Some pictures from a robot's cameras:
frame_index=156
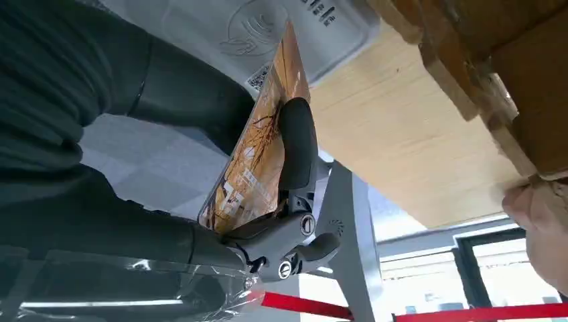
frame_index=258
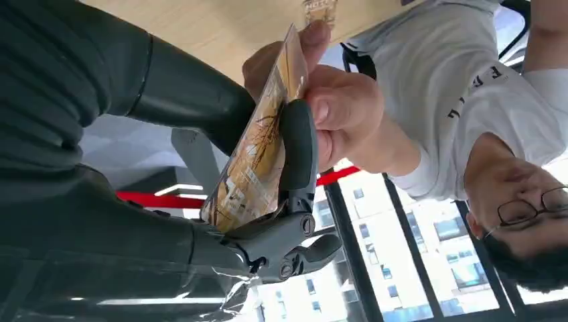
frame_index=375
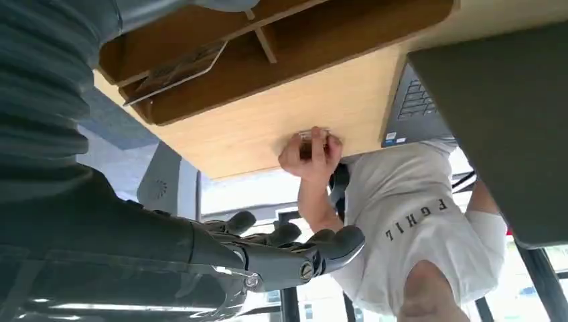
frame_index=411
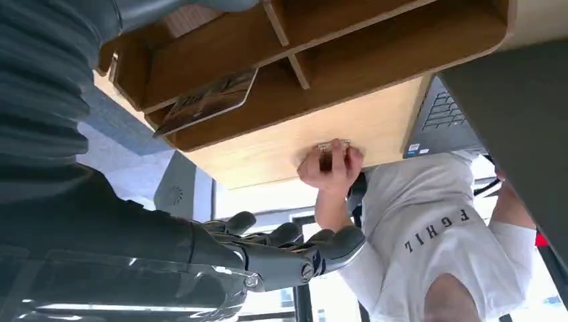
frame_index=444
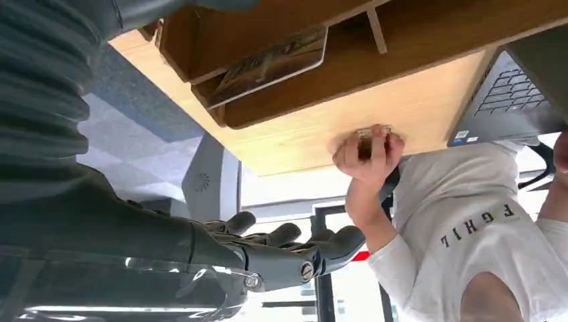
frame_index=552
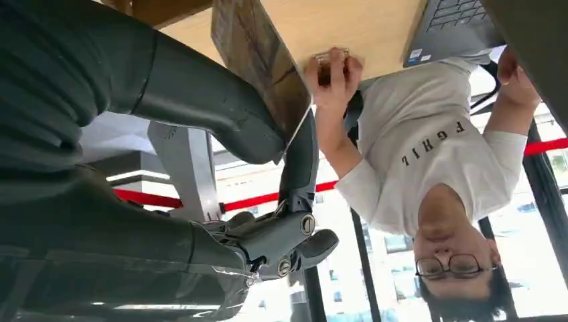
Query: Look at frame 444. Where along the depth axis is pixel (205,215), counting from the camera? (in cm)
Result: About 119.6 cm.
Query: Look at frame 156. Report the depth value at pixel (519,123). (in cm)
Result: About 8.9 cm.
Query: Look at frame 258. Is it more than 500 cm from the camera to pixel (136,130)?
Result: Nope.
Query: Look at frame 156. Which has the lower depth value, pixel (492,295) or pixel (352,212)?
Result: Pixel (352,212).
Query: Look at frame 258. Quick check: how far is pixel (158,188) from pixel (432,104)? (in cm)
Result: About 274.2 cm.
